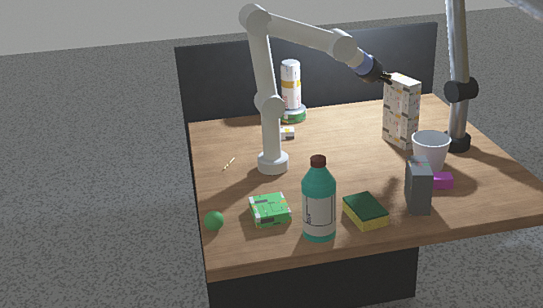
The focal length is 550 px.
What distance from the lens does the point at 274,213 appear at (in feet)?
3.651

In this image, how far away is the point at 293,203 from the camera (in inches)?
46.76

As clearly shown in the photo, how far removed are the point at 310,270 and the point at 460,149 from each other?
823 mm

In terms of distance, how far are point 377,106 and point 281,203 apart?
613 mm

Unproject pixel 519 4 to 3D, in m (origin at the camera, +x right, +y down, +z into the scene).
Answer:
(0.481, -0.289, 1.046)

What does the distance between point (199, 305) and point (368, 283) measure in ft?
2.157

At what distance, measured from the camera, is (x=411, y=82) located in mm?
1306

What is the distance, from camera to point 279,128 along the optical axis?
4.160 feet

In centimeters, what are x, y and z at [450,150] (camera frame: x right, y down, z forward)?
(44.2, -0.8, 134.5)

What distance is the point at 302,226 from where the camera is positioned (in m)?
1.077

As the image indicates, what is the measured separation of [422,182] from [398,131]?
311mm

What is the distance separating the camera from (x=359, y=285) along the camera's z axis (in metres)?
2.040

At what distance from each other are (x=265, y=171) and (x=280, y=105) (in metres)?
0.166

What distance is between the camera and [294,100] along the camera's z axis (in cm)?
153.2

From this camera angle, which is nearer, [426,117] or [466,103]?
[466,103]

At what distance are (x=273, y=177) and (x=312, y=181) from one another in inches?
11.33

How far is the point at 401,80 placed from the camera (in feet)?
4.342

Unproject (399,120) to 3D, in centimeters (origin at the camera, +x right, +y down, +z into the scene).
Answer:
(31.8, -8.3, 135.8)

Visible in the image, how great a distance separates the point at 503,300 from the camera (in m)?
2.075
